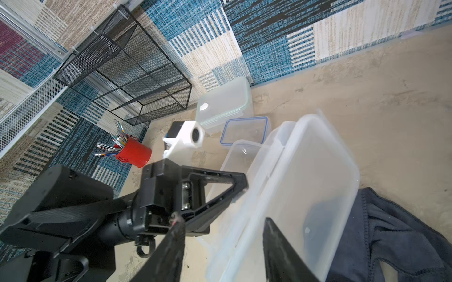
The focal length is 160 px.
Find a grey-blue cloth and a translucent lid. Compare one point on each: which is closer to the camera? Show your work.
Grey-blue cloth: pixel (385, 235), depth ≈ 24.7 cm
Translucent lid: pixel (228, 99), depth ≈ 51.4 cm
Depths: 24.7 < 51.4
Closer to the camera: grey-blue cloth
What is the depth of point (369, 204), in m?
0.268
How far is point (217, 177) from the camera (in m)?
0.202
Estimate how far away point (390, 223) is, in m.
0.250
